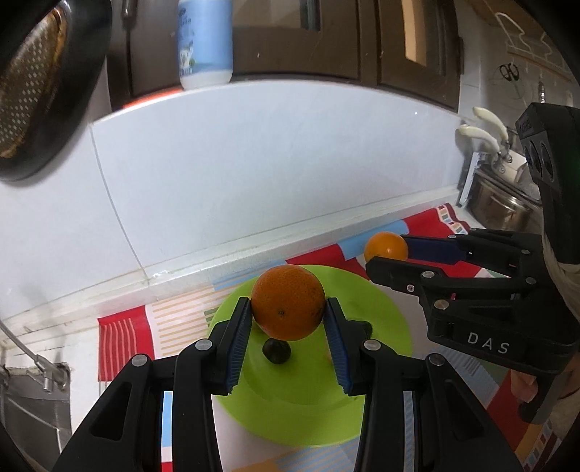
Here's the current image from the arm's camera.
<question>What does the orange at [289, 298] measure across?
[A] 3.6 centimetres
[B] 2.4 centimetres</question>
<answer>[A] 3.6 centimetres</answer>
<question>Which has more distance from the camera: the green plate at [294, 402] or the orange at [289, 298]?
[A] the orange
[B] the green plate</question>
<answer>[B] the green plate</answer>
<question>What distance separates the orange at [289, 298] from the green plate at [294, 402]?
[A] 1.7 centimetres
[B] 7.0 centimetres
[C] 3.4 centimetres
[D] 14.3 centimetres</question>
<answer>[D] 14.3 centimetres</answer>
